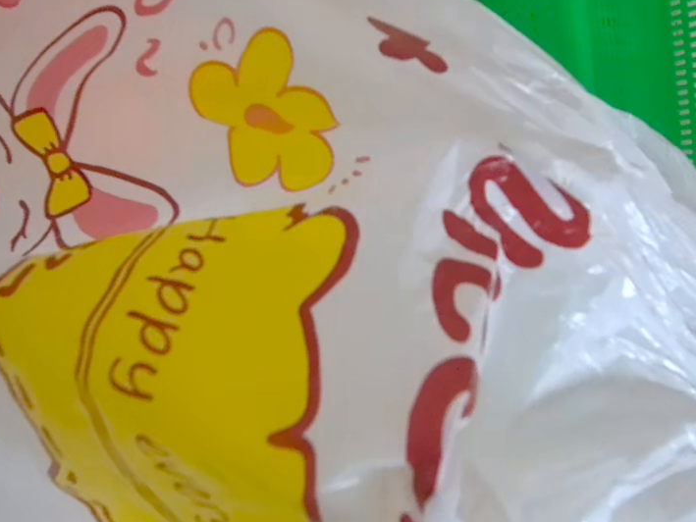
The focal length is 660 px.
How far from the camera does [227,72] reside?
5.78 inches

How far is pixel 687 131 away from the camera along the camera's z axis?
508 millimetres

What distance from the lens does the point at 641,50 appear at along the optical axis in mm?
491

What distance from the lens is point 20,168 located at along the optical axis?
0.542ft
